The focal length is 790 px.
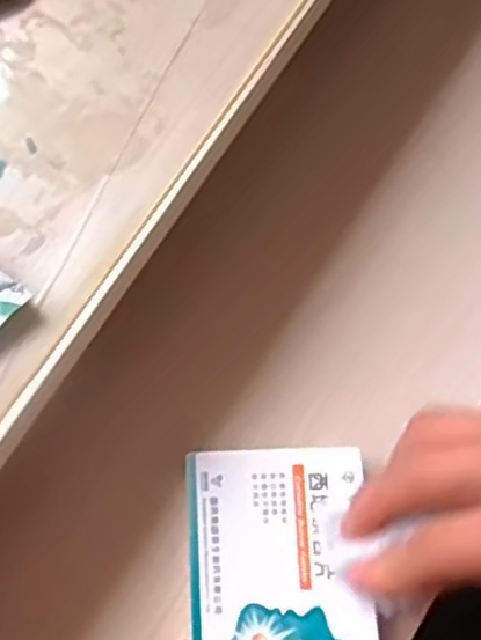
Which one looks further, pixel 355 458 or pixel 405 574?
pixel 355 458

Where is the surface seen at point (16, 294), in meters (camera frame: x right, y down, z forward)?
(-0.076, -0.008, 0.265)

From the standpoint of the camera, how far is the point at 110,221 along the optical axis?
0.936 feet

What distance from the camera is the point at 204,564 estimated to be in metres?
0.314

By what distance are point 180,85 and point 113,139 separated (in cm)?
3.3

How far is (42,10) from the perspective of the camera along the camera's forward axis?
0.312 metres

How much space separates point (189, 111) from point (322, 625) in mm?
205

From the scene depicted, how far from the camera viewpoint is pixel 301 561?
318 millimetres

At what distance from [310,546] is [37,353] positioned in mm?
138

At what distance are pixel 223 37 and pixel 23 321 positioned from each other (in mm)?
135

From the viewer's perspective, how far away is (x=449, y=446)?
27.3 centimetres

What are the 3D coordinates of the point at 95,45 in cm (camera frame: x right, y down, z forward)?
(-5.5, -10.3, 30.9)

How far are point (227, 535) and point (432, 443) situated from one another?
9.4 centimetres

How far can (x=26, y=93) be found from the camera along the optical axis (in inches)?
11.77

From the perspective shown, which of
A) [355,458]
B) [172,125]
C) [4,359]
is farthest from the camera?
[355,458]

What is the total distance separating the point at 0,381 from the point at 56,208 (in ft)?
0.218

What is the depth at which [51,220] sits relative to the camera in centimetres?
28.5

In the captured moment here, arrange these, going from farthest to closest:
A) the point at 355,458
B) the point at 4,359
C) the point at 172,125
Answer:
1. the point at 355,458
2. the point at 172,125
3. the point at 4,359

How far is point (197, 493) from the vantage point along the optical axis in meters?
0.324

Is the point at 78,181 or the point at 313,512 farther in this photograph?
the point at 313,512

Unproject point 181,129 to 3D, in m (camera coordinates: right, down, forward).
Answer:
(-0.022, -0.069, 0.300)

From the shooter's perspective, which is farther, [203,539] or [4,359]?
[203,539]

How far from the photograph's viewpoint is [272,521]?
1.060 feet
